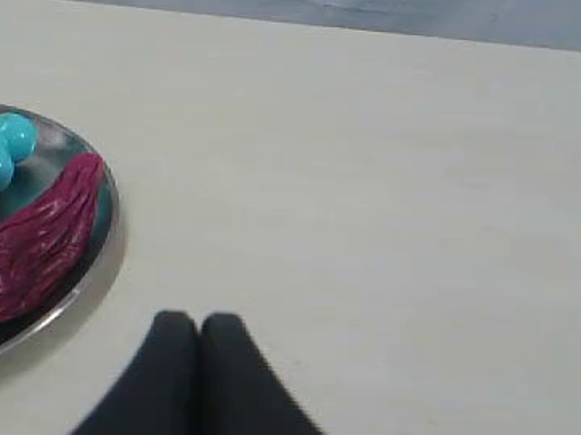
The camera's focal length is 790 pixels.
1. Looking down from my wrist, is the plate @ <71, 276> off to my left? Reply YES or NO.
YES.
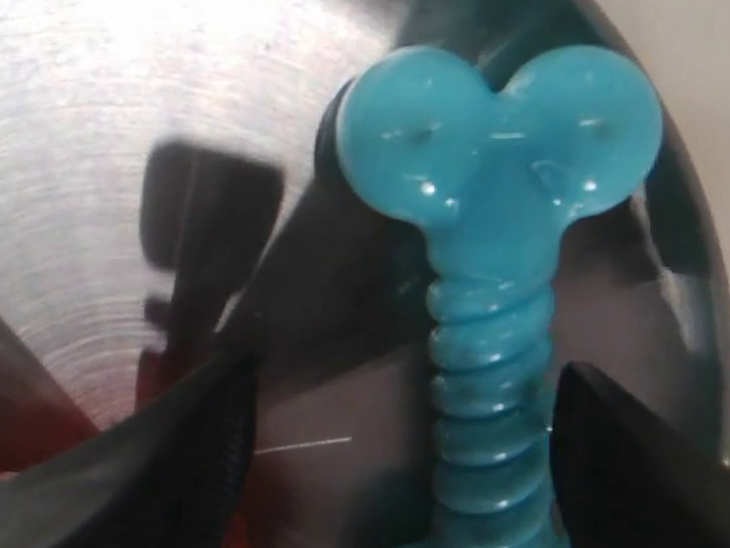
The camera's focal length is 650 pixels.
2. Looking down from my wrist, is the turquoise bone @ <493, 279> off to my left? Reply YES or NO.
NO.
